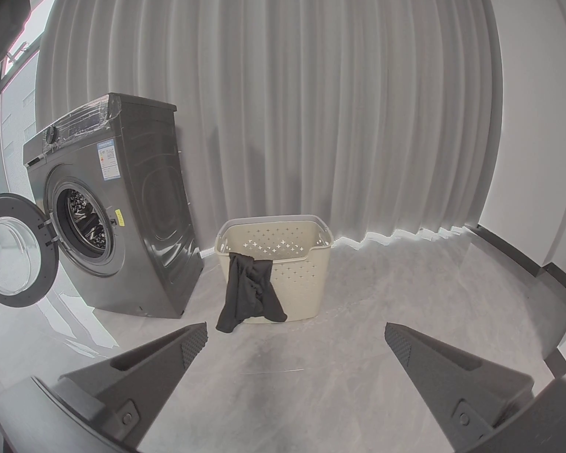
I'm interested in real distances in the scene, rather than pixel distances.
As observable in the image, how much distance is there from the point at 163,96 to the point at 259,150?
1.970 feet

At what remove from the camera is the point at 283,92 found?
83.2 centimetres

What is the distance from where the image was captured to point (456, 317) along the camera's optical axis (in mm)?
613

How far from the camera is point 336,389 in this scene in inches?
18.09

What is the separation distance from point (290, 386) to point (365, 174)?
1070 mm

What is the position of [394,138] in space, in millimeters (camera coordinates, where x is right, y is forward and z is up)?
(649, 958, 523)

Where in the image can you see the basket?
(290, 256)

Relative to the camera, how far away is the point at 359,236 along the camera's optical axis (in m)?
1.20

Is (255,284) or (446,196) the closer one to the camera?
(255,284)

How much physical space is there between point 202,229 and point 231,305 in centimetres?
68.4

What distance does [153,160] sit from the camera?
58.1cm

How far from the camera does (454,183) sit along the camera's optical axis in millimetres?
1090

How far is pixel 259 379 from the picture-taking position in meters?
0.51

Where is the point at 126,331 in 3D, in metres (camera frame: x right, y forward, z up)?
(-0.680, 0.622, -0.449)

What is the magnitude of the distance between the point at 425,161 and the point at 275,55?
1.08m

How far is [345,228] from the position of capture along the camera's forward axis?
1202 millimetres

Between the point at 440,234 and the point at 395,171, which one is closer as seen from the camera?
the point at 395,171

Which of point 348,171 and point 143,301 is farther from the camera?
point 348,171
